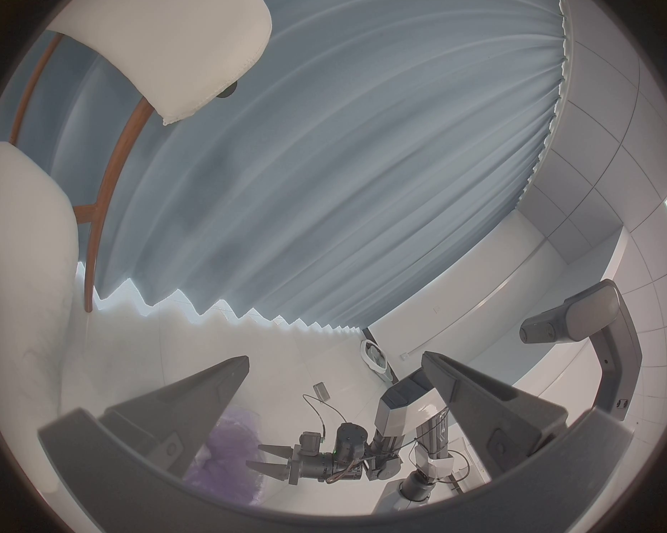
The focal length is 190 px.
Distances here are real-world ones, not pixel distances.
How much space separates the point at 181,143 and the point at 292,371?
1.03m

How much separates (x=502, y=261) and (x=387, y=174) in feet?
6.94

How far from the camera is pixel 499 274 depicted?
170.2 centimetres

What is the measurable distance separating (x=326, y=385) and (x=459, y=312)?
171.9cm

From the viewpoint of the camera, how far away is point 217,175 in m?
0.34

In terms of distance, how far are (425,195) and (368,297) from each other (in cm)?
84.4

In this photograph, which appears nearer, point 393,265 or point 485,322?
point 393,265

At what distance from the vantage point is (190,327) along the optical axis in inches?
22.77

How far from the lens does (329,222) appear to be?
669 millimetres

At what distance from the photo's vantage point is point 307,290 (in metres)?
0.92

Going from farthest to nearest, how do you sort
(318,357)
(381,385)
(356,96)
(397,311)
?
(397,311)
(381,385)
(318,357)
(356,96)

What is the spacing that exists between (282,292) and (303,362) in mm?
476

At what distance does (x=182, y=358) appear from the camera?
476mm

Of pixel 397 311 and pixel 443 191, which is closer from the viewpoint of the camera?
pixel 443 191

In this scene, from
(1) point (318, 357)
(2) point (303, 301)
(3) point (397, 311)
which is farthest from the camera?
(3) point (397, 311)

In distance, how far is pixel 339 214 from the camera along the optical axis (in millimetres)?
661

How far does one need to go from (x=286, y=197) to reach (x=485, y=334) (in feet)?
7.88

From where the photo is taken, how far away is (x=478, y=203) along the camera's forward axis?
3.346 ft

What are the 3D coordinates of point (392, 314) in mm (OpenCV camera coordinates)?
(717, 595, 2172)

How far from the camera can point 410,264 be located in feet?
4.10

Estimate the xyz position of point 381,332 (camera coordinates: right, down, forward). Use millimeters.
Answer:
(596, 818, 2180)

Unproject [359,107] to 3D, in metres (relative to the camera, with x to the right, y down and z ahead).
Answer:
(0.065, -0.398, 0.373)

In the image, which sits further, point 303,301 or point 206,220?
point 303,301
